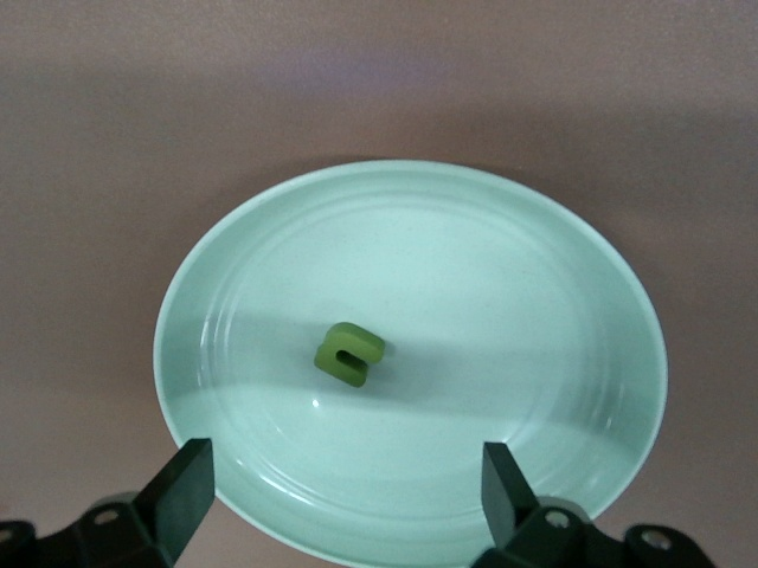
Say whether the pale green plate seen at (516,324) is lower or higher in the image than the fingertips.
Higher
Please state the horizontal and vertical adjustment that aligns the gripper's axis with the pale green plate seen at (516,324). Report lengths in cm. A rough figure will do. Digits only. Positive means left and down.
(-7, -4)
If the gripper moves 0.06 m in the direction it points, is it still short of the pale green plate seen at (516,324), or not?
No
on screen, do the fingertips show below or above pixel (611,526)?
Above
